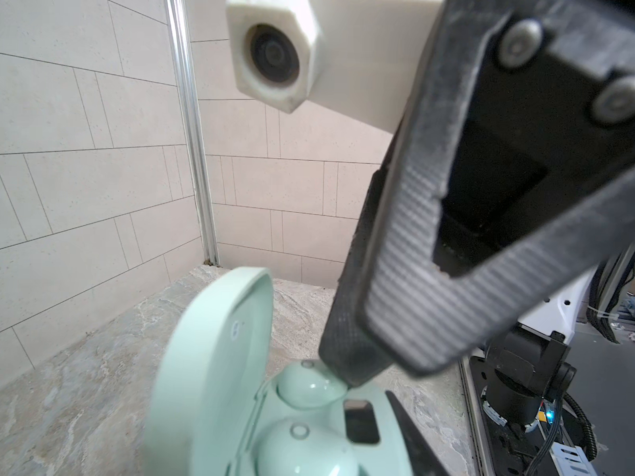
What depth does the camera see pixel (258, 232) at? 32.2 inches
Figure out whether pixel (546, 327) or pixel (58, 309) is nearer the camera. pixel (546, 327)
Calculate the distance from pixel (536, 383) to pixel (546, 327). 2.8 inches
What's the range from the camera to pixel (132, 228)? 25.3 inches
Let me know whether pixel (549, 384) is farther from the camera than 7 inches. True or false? true
